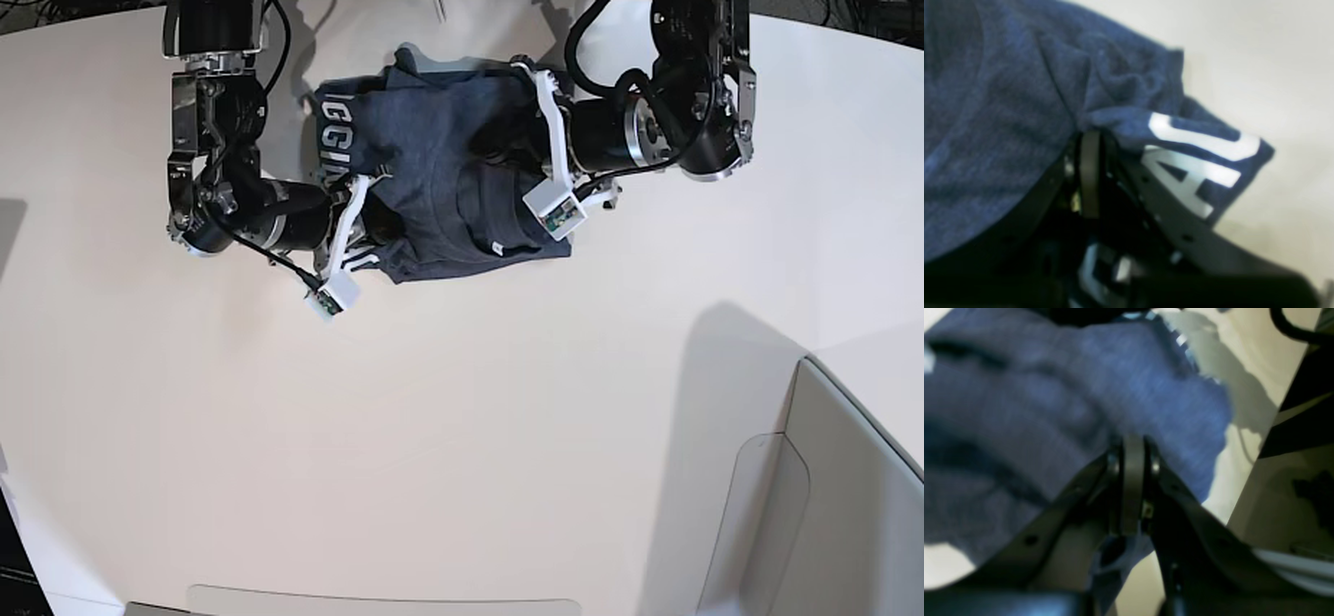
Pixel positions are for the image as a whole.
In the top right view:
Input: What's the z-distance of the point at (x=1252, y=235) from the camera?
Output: 10.6 centimeters
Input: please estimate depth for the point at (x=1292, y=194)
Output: 10.3 centimeters
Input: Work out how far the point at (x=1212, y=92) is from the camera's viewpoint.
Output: 11.1 centimeters
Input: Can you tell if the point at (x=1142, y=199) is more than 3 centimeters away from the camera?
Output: yep
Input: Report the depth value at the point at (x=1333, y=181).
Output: 10.0 centimeters
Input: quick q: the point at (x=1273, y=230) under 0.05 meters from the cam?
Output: nope
